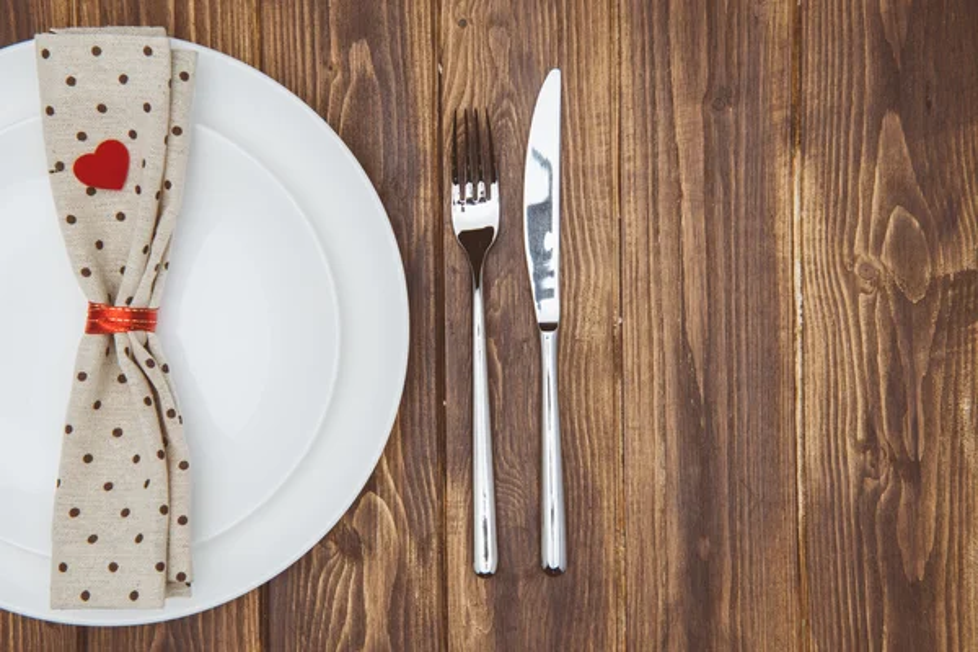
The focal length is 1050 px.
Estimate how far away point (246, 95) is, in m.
0.470
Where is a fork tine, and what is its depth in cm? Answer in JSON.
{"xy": [468, 158], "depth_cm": 49.0}
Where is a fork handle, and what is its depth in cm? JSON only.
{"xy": [480, 445], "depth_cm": 48.2}
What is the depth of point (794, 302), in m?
0.502
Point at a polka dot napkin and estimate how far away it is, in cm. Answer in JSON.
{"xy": [119, 273], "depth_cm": 46.1}
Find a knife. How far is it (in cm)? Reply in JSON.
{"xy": [548, 303], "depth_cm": 48.8}
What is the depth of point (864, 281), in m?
0.501
